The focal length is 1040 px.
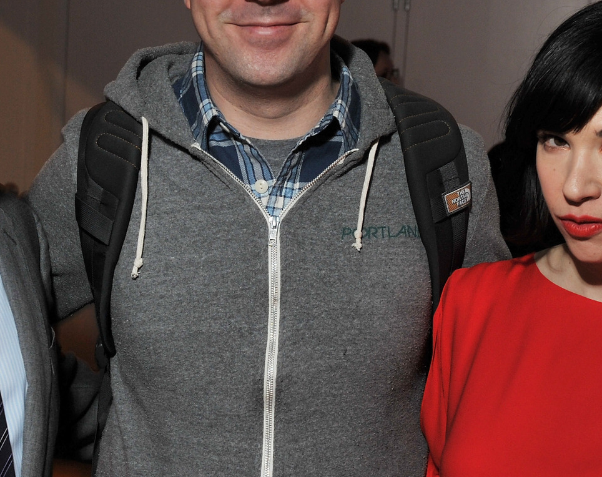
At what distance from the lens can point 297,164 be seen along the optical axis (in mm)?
1753

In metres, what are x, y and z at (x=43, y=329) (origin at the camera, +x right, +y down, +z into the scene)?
(-0.40, 0.14, 1.58)

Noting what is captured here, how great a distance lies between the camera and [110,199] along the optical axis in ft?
5.53

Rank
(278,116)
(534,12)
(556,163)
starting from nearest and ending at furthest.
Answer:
(556,163), (278,116), (534,12)

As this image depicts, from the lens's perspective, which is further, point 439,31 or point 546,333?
point 439,31

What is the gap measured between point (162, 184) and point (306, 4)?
1.22 ft

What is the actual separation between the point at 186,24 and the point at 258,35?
17.9 feet

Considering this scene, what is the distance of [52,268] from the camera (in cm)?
188

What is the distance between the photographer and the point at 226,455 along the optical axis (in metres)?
1.60

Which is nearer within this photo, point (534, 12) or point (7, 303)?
point (7, 303)

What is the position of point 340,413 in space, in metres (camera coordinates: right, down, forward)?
(0.06, 0.27, 1.63)

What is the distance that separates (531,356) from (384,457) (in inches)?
13.1

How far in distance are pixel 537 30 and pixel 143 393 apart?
5545 mm

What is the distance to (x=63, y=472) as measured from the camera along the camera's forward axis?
5310 mm

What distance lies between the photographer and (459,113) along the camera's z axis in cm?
679

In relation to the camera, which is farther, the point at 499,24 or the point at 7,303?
the point at 499,24

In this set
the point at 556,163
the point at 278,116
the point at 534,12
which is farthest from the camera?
the point at 534,12

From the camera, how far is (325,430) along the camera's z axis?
163cm

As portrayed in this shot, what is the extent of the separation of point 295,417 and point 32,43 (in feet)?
19.9

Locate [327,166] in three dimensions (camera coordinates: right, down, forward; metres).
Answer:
(0.04, -0.12, 1.75)

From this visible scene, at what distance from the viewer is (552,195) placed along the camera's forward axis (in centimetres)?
143

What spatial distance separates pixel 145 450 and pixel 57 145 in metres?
5.97

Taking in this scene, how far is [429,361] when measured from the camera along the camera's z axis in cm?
180
